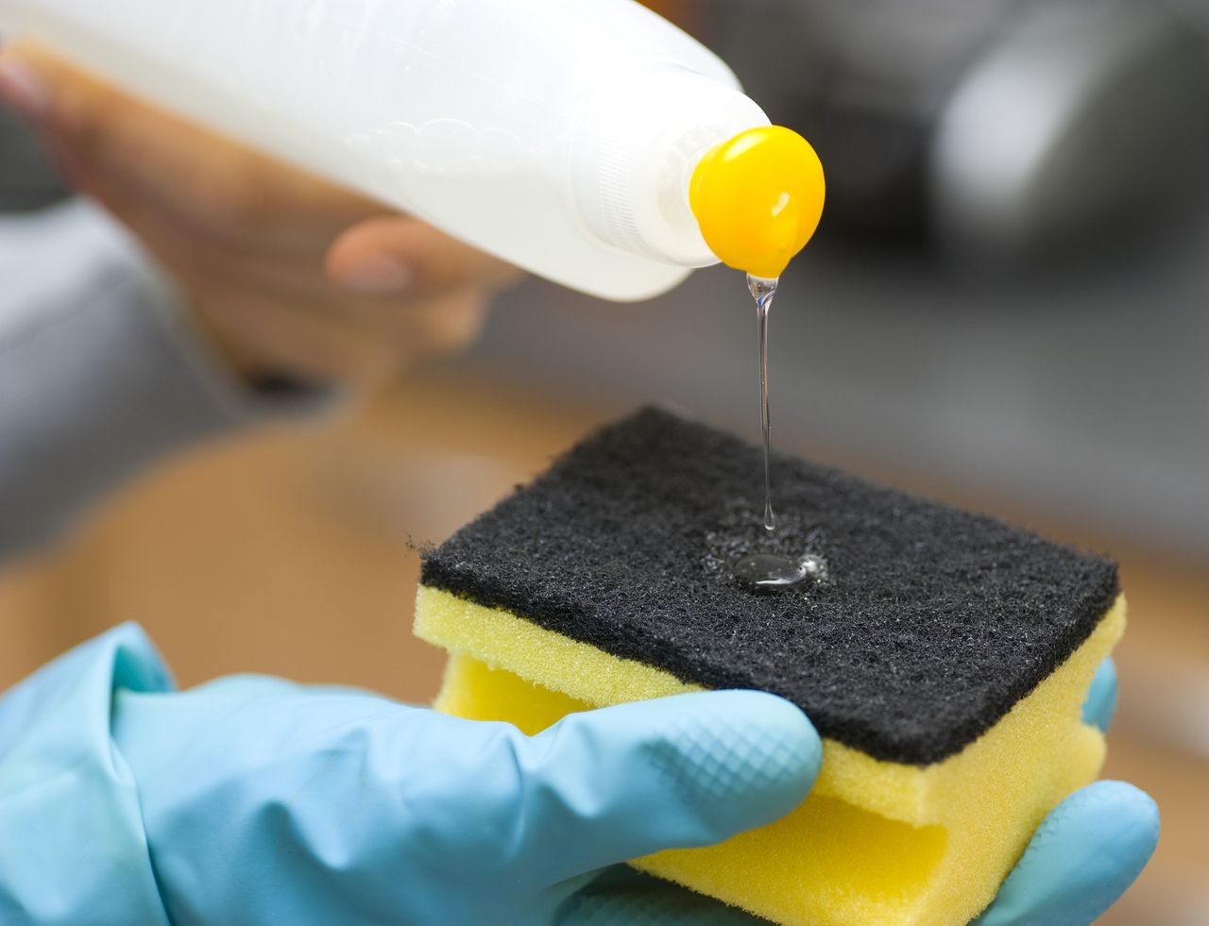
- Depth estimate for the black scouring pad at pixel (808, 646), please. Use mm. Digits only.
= 310
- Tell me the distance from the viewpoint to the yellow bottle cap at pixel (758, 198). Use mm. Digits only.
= 302
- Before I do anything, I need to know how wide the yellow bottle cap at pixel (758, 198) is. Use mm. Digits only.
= 23
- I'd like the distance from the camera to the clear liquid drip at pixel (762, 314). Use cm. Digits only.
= 32.5
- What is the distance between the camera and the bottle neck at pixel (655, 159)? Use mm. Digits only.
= 318
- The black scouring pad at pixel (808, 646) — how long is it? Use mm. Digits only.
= 101
